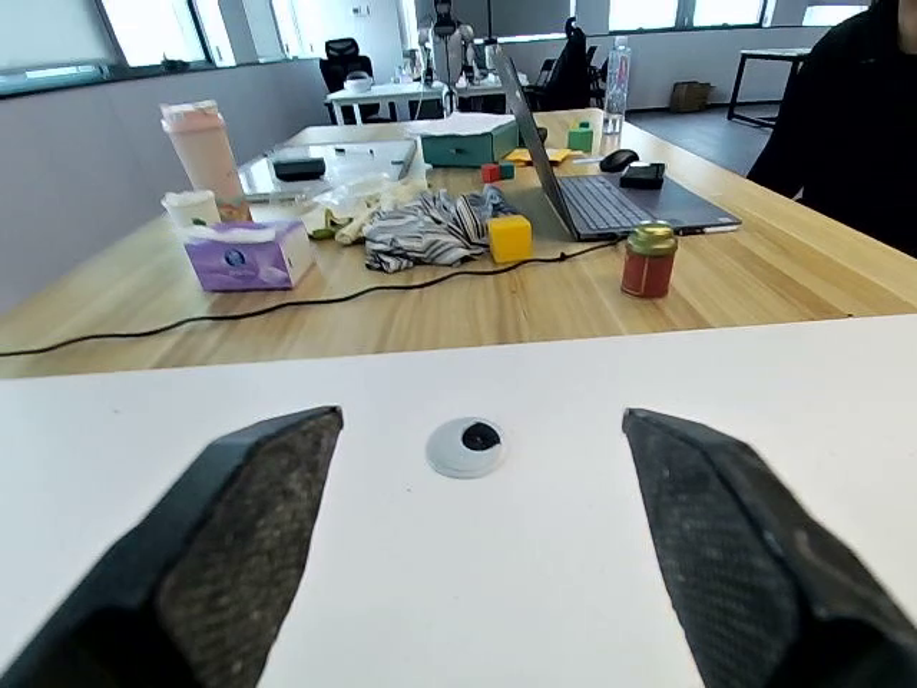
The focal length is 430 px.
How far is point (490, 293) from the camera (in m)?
0.531
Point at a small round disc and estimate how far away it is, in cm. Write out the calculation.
Location: (467, 446)
Edge pixels: (427, 447), (503, 447)
Size in the image = 503 - 427 = 76 px
Physical size ~ 5.5 cm
Depth = focal length * physical size / size in the image = 430 * 5.5 / 76 = 31.1 cm
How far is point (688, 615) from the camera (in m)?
0.072
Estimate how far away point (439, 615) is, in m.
0.225
